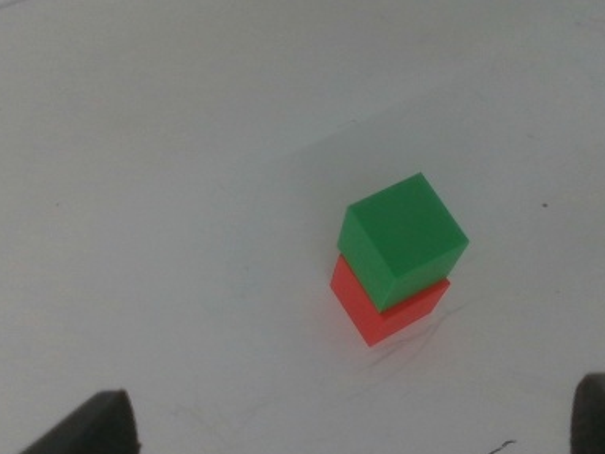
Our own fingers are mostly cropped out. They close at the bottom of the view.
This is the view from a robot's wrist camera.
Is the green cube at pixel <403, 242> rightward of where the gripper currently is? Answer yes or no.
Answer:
Yes.
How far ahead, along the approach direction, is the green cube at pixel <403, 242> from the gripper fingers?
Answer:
0.26 m.
